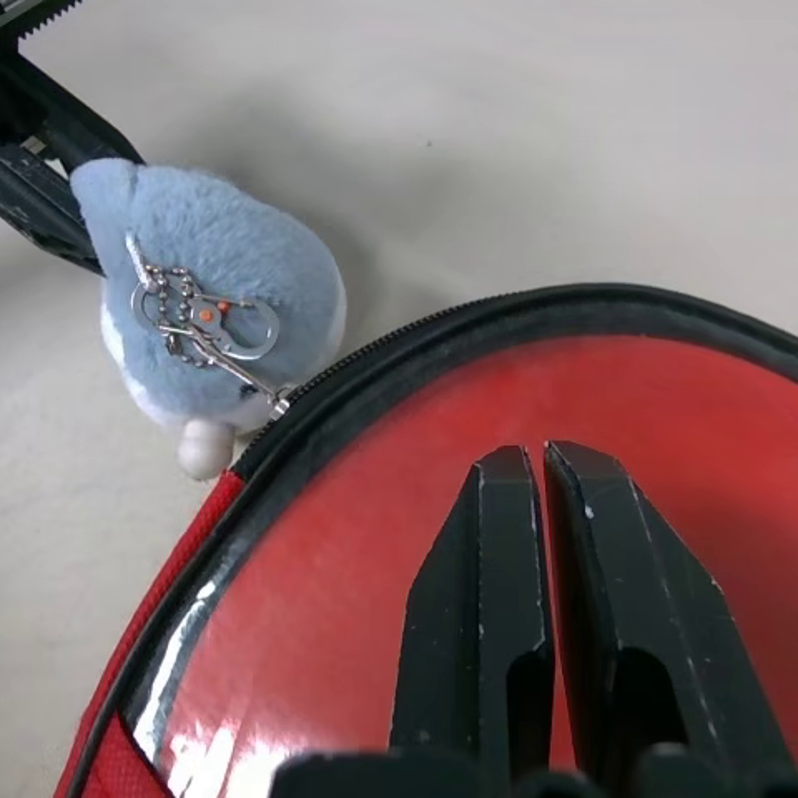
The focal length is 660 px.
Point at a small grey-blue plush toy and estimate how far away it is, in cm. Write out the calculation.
Position in the image: (223, 308)
Endpoints: (109, 349), (290, 216)
Apparent size = √((290 − 109)² + (349 − 216)²) = 225 px
Real size ≈ 5.0 cm
Distance = focal length × real size / apparent size = 660 × 5.0 / 225 = 14.7 cm
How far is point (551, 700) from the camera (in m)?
0.07
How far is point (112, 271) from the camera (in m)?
0.14
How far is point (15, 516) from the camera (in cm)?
20.5
